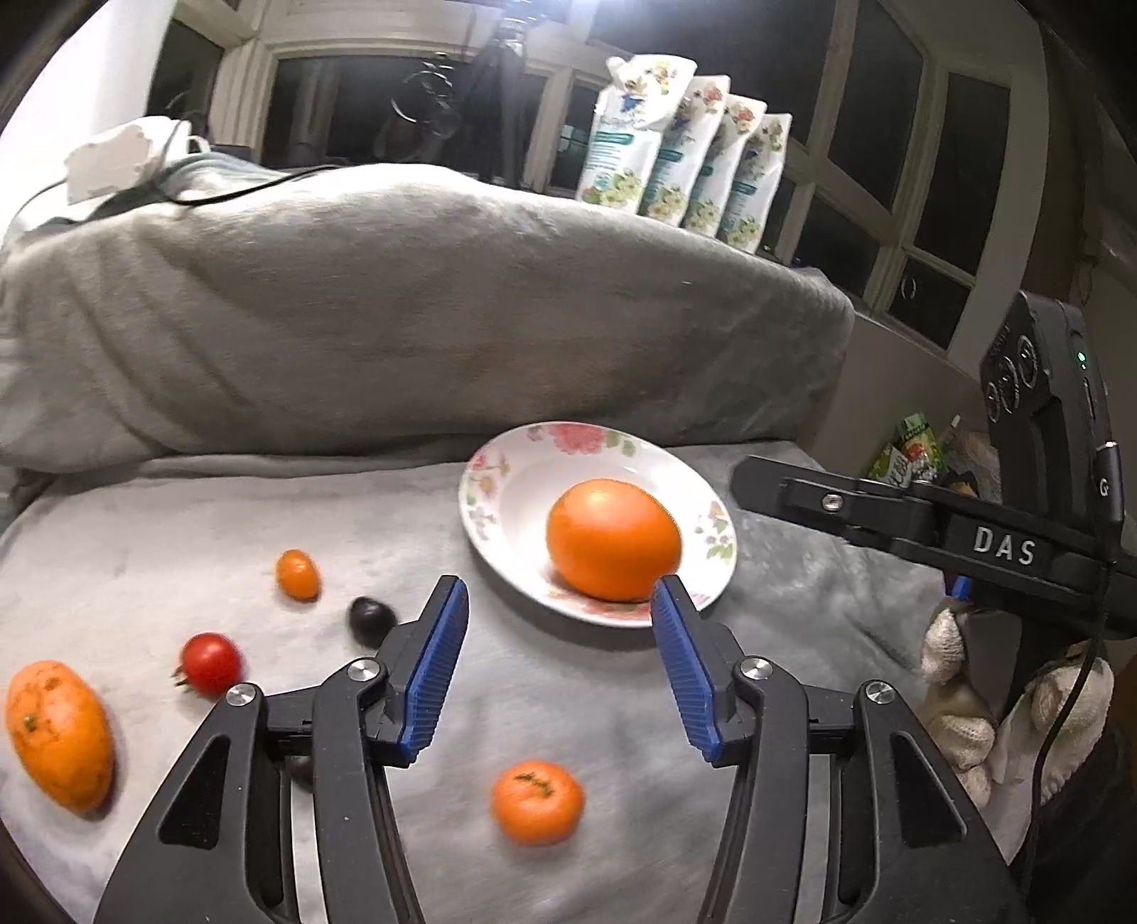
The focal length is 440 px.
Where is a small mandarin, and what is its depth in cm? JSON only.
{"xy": [536, 802], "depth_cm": 13.0}
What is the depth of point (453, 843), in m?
0.13
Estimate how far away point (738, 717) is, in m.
0.07
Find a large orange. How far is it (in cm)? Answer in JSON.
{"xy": [612, 538], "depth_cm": 21.3}
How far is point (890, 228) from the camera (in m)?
1.25
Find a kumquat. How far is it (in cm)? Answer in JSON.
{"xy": [298, 576], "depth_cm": 19.6}
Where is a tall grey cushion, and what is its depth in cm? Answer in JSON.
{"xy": [399, 311], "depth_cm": 23.4}
